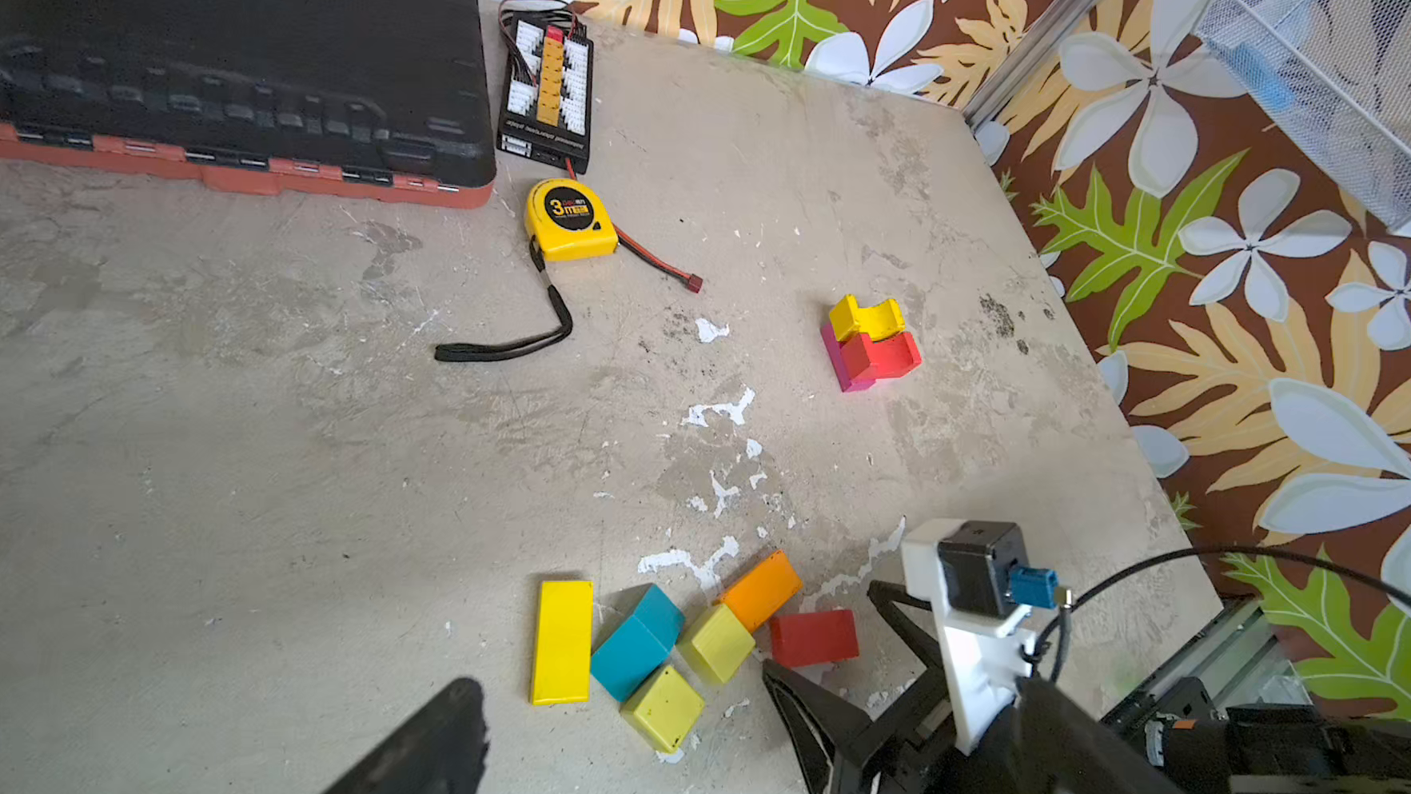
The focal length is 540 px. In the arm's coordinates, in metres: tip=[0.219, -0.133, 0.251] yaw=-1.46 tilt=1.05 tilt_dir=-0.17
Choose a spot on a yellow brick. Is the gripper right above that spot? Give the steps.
Yellow brick: at (564, 639)
Where the gripper would land: (545, 732)
Gap right in the picture ~ 0.000 m
Gap up in the picture ~ 0.040 m
Picture right, in the arm's axes = (cos(yaw), sin(yaw)) = (cos(-1.46), sin(-1.46)) = (0.111, -0.994)
Picture up, in the arm's axes = (-sin(yaw), cos(yaw)) = (0.994, 0.111)
Move = gap right * picture right + gap up * picture up = 0.000 * (0.111, -0.994) + 0.040 * (0.994, 0.111) = (0.040, 0.004) m
New position = tip + move = (0.219, -0.133) + (0.040, 0.004) = (0.259, -0.129) m
Distance to move = sqrt(0.040**2 + 0.004**2) = 0.040 m
Lined up (within 0.02 m)? 0.040 >= 0.02, so no
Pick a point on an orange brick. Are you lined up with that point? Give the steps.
Orange brick: at (771, 582)
Where the gripper would land: (545, 732)
Gap right in the picture ~ 0.129 m
Gap up in the picture ~ 0.079 m
Picture right, in the arm's axes = (cos(yaw), sin(yaw)) = (cos(-1.46), sin(-1.46)) = (0.111, -0.994)
Picture up, in the arm's axes = (-sin(yaw), cos(yaw)) = (0.994, 0.111)
Move = gap right * picture right + gap up * picture up = 0.129 * (0.111, -0.994) + 0.079 * (0.994, 0.111) = (0.093, -0.119) m
New position = tip + move = (0.219, -0.133) + (0.093, -0.119) = (0.312, -0.252) m
Distance to move = sqrt(0.093**2 + (-0.119)**2) = 0.151 m
Lined up (within 0.02 m)? 0.151 >= 0.02, so no
